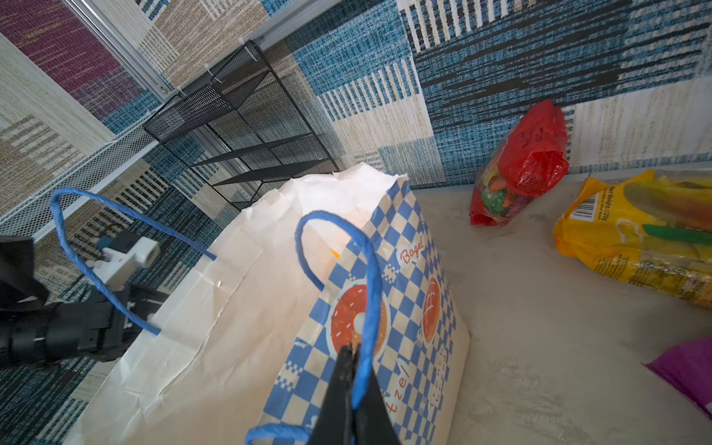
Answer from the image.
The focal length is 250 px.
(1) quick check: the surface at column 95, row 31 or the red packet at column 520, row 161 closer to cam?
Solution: The red packet at column 520, row 161
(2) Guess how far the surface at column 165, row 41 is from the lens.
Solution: About 22.0 in
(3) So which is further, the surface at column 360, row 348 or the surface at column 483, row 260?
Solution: The surface at column 483, row 260
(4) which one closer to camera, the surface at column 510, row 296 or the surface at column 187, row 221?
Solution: The surface at column 510, row 296
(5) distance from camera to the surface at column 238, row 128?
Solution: About 26.6 in
